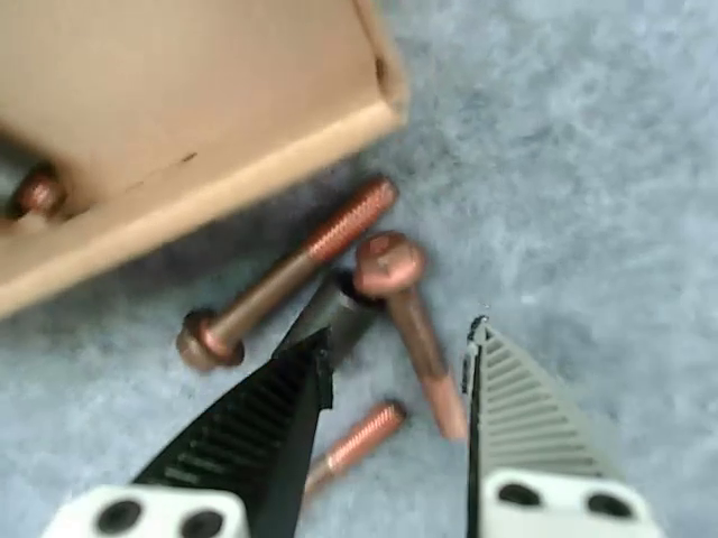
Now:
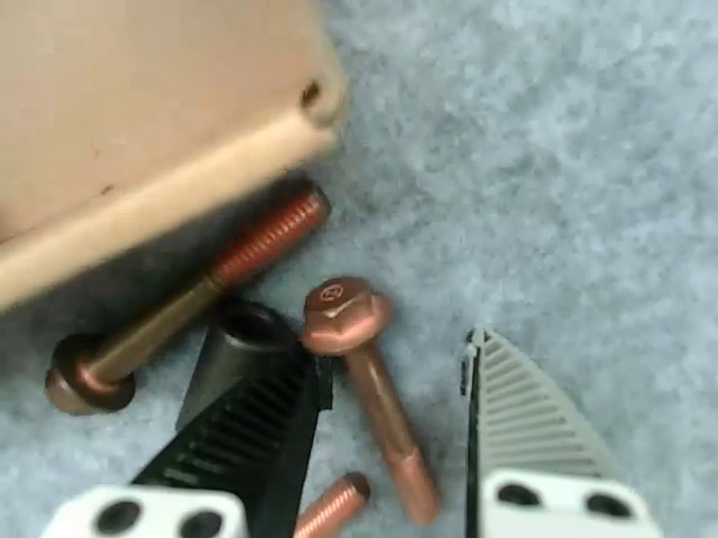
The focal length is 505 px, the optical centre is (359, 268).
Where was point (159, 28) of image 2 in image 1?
[236, 26]
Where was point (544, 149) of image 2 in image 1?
[561, 119]
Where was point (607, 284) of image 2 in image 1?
[615, 232]
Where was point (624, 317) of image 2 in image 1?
[629, 261]
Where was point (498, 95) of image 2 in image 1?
[521, 75]
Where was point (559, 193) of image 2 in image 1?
[574, 156]
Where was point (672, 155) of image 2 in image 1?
[672, 123]
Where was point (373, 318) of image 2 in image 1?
[412, 266]
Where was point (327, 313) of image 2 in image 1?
[375, 261]
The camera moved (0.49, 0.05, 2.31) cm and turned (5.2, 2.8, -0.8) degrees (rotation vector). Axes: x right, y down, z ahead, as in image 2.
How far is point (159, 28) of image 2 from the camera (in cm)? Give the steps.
Same point in image 1: (236, 26)
Lens distortion: small
Corrected for the turn = (236, 26) rotated by (-5.2, -2.8, 0.8) degrees = (218, 76)
Disparity in x = 218 − 159 = 59 px
Pixels from centre = 218 − 359 = -141 px
Depth = (focal length × move right − pixels from centre × move ahead) ÷ disparity = (505 × 0.49 − (-141) × 2.31) ÷ 59 = (247.45 − (-325.71)) ÷ 59 = 573.16 ÷ 59 = 9.7 cm
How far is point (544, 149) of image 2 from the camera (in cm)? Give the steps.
Same point in image 1: (561, 119)
Lens distortion: small
Corrected for the turn = (561, 119) rotated by (-5.2, -2.8, 0.8) degrees = (531, 172)
Disparity in y = 172 − 149 = 23 px
Pixels from centre = 172 − 268 = -96 px
Depth = (focal length × move down − pixels from centre × move ahead) ÷ disparity = (505 × 0.05 − (-96) × 2.31) ÷ 23 = (25.25 − (-221.76)) ÷ 23 = 247.01 ÷ 23 = 10.7 cm
